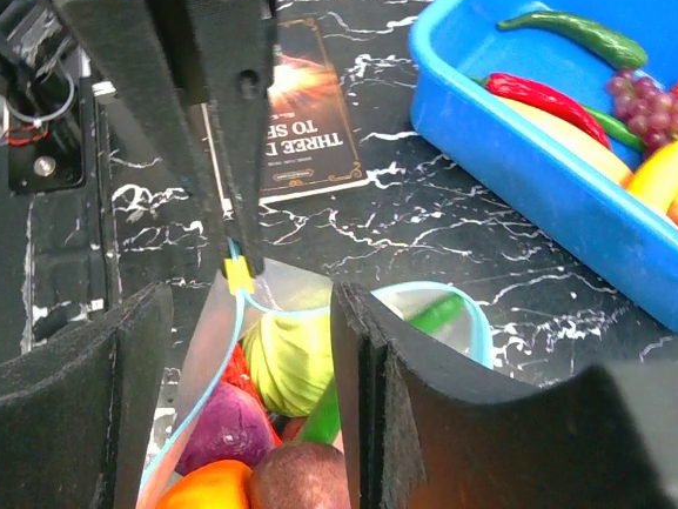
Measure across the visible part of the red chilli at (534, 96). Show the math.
Physical span ≈ 12.5 cm
Edge pixels: (490, 75), (603, 129)
Apparent span = √((603 − 490)² + (129 − 75)²) = 125 px
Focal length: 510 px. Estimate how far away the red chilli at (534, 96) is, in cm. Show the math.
Depth = focal length × physical span ÷ apparent span = 510 × 12.5 ÷ 125 = 51.0 cm
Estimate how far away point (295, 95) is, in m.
0.522
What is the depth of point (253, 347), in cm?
36.3
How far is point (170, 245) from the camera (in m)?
0.468
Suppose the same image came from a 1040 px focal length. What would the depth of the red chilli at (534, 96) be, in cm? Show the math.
Depth = focal length × physical span ÷ apparent span = 1040 × 12.5 ÷ 125 = 104.0 cm
